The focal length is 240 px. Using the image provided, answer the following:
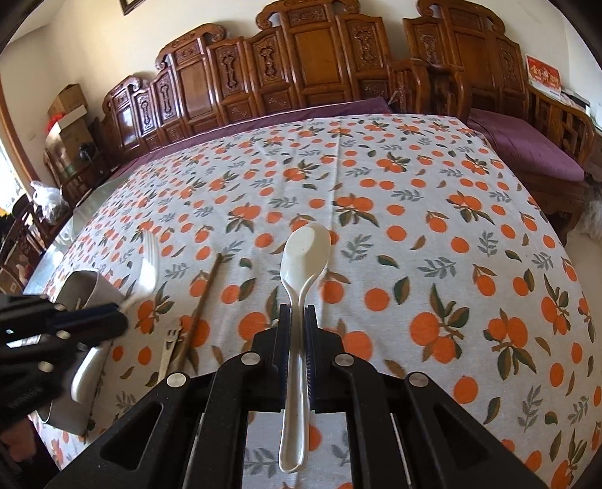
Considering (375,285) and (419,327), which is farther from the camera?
(375,285)

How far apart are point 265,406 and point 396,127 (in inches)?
19.55

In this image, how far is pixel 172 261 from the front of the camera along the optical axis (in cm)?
26.8

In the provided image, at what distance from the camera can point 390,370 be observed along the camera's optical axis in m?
0.139

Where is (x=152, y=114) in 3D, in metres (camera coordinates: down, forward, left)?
(-0.882, 1.198, 0.988)

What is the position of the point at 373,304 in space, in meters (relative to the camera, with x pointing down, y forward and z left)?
(0.047, 0.178, -0.057)

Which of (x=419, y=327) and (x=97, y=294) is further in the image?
(x=97, y=294)

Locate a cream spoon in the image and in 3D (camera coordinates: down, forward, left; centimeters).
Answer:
(304, 253), at (0.5, 13.5, -0.2)

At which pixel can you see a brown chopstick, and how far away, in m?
(199,307), 0.209 m

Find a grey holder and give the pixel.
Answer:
[85, 287]

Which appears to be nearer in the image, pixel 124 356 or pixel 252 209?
pixel 124 356

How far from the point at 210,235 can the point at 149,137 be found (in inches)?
61.35

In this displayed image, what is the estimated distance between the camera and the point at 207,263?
25.0cm

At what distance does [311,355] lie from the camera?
0.082 meters

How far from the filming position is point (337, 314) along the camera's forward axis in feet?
0.588

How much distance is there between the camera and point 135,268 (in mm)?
277

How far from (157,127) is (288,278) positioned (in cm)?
167.0

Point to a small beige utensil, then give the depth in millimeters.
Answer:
(170, 349), 182 millimeters

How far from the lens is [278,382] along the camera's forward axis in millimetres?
69

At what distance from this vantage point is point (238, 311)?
200mm

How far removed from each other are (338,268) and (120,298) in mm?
259
